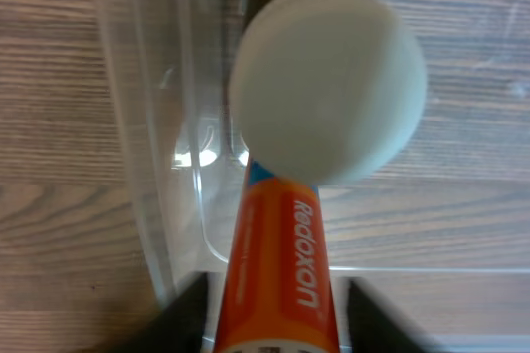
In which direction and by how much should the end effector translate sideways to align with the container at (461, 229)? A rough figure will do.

Around 5 in to the right.

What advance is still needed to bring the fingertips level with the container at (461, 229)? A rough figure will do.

Still 4 in.

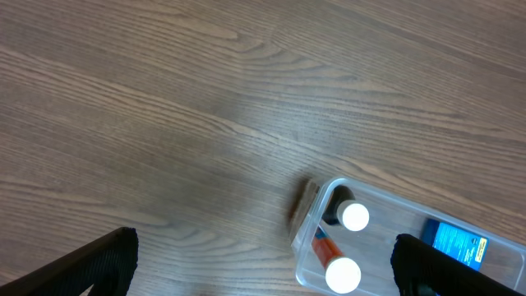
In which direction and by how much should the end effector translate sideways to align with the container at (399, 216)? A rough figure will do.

Around 8 in to the right.

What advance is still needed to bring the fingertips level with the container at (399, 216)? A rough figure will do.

Still 10 in.

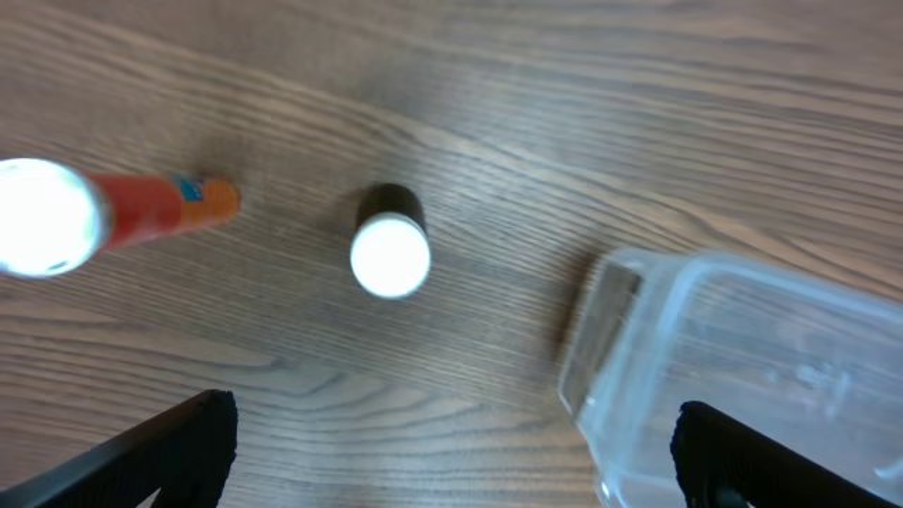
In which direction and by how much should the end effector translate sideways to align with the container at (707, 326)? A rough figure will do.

Around 7 in to the right.

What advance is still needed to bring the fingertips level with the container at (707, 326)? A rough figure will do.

Still 7 in.

